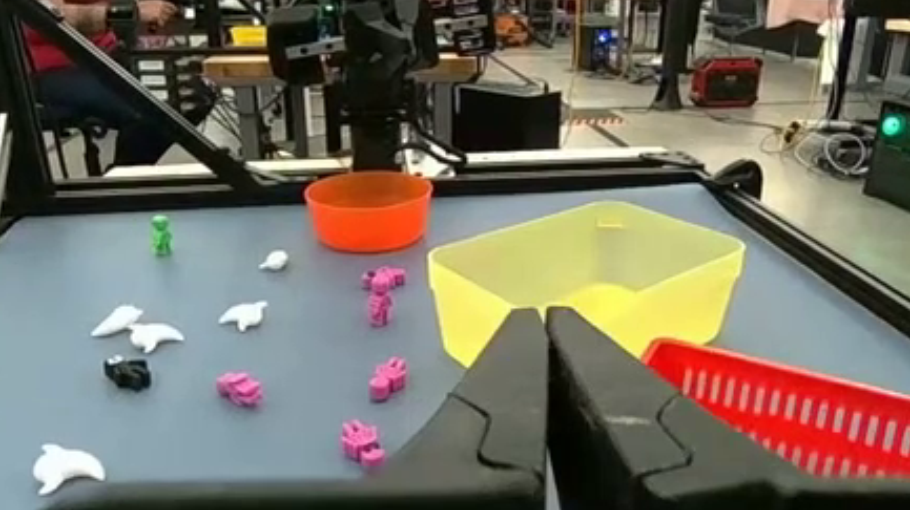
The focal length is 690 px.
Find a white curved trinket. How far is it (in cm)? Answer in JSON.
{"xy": [64, 462], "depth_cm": 33.9}
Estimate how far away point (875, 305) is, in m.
0.495
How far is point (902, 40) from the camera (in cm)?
321.1
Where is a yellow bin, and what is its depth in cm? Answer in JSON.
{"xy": [614, 261], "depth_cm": 51.4}
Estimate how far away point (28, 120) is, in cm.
67.3
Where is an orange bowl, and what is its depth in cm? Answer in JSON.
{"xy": [389, 219], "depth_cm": 59.3}
